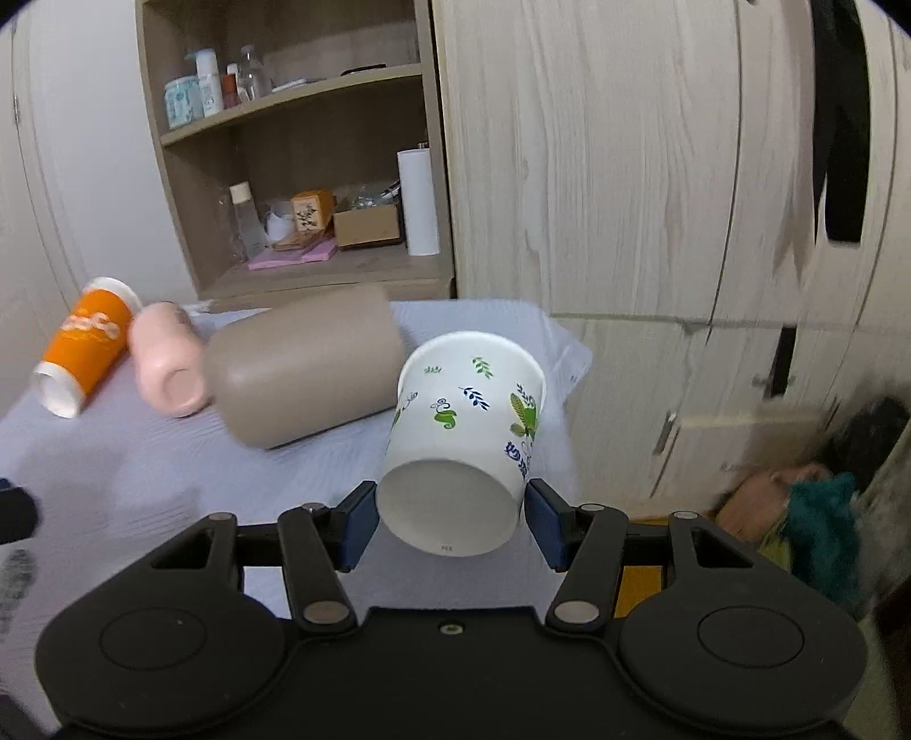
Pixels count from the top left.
**Question:** Looking at the white paper cup at (x=472, y=391), how wide is it?
**Answer:** ~46 mm

**Question:** Guess how far the white paper cup at (x=472, y=391) is from the lens.
**Answer:** ~143 mm

**Question:** Which of the pink cup at (x=165, y=348) and the orange paper cup at (x=90, y=340) is at the greater distance from the camera?
**Answer:** The orange paper cup

